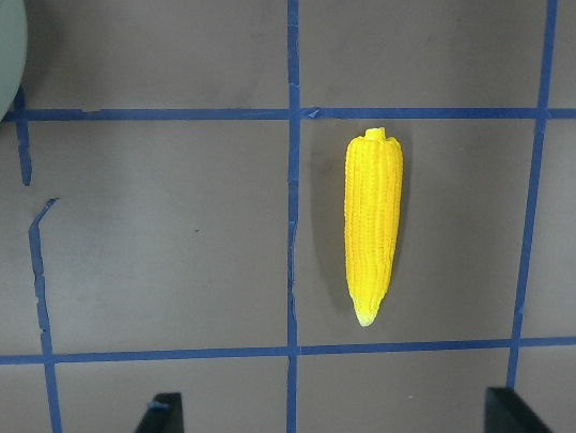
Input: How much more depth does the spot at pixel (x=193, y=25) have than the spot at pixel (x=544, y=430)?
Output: Around 31.5 cm deeper.
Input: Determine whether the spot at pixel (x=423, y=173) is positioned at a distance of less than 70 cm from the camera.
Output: Yes
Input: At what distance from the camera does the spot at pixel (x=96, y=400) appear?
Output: Roughly 50.8 cm from the viewpoint.
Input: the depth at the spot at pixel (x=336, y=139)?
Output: The spot at pixel (x=336, y=139) sits about 46.2 cm away.
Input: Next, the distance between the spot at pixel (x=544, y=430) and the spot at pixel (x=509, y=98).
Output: Approximately 40.9 cm.
